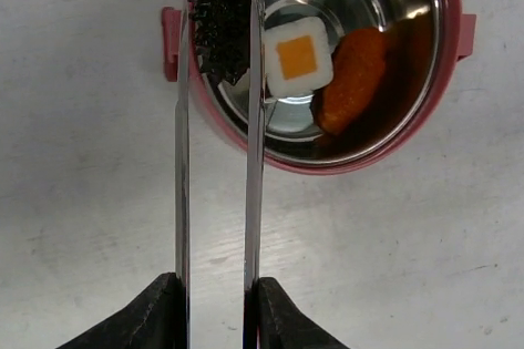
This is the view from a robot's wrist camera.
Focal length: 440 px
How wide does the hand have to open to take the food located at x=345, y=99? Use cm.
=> Best guess: 2.8 cm.
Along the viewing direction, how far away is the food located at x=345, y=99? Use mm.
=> It's roughly 272 mm from the lens.
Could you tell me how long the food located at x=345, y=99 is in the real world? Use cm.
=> That's around 6.8 cm.
